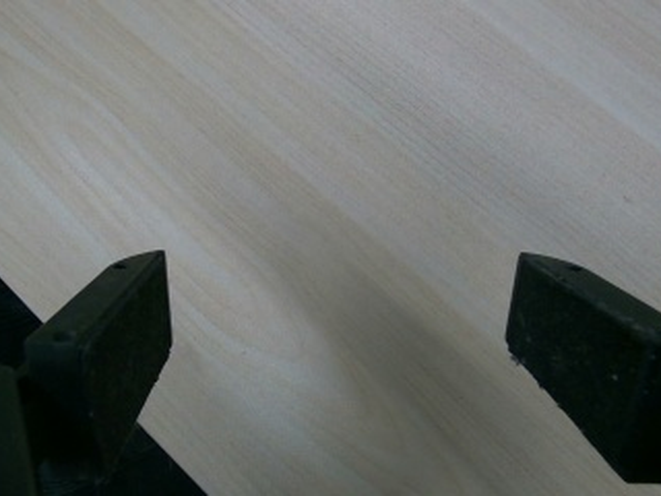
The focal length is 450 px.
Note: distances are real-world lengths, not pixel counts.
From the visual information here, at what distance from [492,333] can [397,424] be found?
44 millimetres

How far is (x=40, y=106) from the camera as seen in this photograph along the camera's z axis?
166 millimetres

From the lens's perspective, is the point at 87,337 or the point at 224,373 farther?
the point at 224,373

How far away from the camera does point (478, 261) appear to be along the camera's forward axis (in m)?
0.154

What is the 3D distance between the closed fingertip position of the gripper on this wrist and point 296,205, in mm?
53

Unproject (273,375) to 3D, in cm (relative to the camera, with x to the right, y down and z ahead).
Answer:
(-2.0, 4.5, 15.8)

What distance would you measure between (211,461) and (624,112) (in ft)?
0.602

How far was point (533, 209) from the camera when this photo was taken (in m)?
0.153

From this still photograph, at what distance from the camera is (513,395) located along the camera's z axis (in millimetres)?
152

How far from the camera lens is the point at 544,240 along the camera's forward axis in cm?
15.2

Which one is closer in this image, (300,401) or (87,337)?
(87,337)

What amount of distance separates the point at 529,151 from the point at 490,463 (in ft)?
0.342

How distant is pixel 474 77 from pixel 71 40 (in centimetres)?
15.0

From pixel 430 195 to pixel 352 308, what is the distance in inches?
1.85

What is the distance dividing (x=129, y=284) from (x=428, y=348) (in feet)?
0.344

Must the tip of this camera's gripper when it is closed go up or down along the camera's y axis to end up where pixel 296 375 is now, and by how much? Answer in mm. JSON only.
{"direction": "down", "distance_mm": 36}

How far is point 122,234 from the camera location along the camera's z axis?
16.2 centimetres

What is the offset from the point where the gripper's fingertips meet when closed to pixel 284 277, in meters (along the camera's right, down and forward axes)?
(-0.017, 0.002, 0.045)

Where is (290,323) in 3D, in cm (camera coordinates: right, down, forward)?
(-1.4, 2.7, 15.8)

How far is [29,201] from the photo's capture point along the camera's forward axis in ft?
0.540

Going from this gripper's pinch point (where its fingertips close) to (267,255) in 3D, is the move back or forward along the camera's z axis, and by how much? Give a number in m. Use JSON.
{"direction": "forward", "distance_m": 0.046}

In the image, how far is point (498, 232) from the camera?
0.153 metres

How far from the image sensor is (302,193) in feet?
0.519

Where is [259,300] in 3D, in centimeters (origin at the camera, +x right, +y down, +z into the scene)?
(-2.6, 1.9, 15.9)

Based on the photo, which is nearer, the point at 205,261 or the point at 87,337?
the point at 87,337
